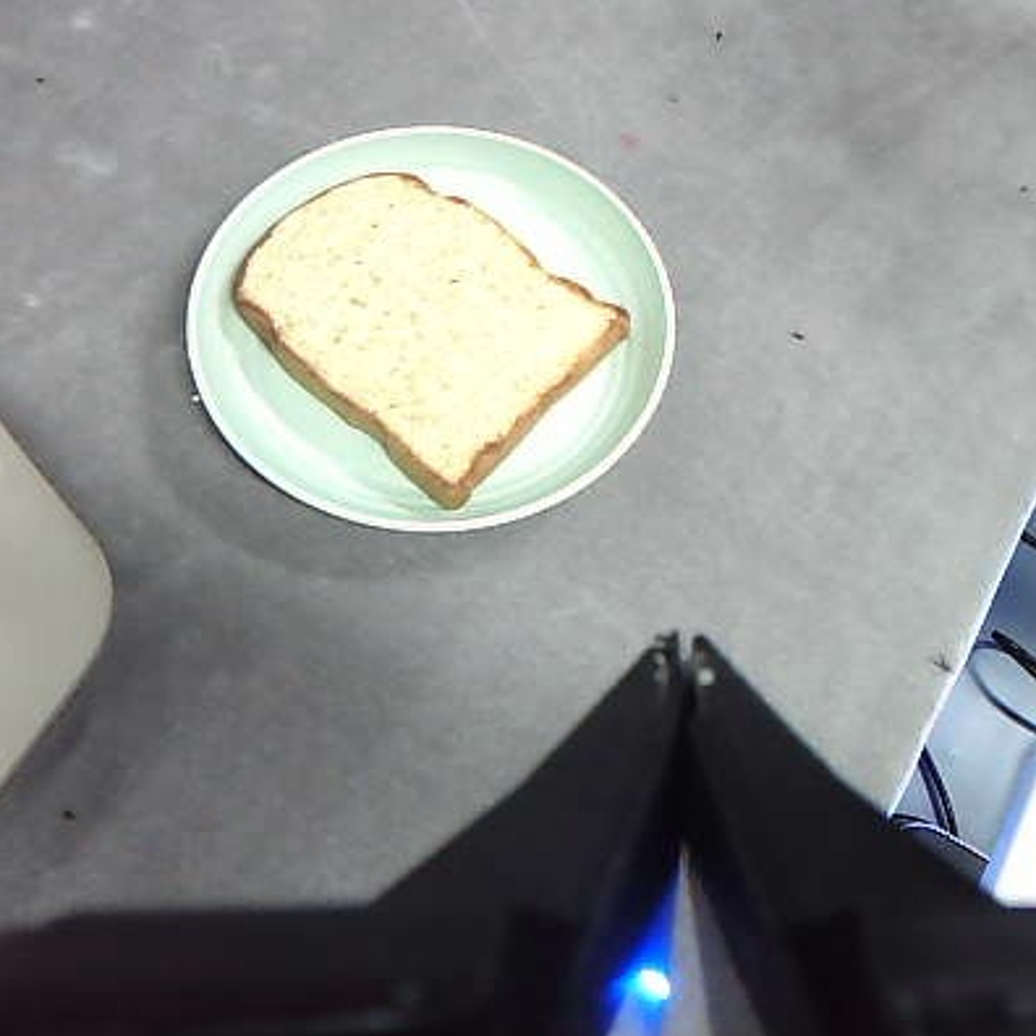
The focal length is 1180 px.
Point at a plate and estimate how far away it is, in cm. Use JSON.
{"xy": [548, 200], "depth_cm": 54.9}
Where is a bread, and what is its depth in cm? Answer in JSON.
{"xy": [396, 302], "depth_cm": 51.2}
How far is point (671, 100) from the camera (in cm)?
59.9
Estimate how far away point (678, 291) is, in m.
0.548
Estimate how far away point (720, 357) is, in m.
0.535
